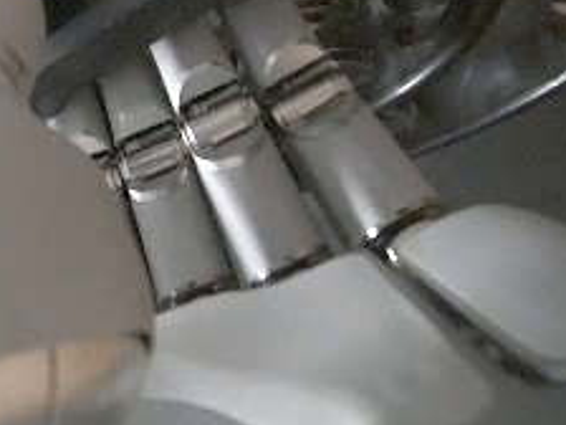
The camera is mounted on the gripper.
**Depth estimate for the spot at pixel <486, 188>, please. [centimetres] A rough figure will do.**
Estimated at 52 centimetres.

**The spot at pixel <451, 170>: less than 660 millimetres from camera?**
Yep

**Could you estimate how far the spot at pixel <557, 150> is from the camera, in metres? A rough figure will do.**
0.50 metres.

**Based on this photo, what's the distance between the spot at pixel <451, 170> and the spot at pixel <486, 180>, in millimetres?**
Around 26 millimetres.

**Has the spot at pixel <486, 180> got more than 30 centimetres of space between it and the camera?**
Yep

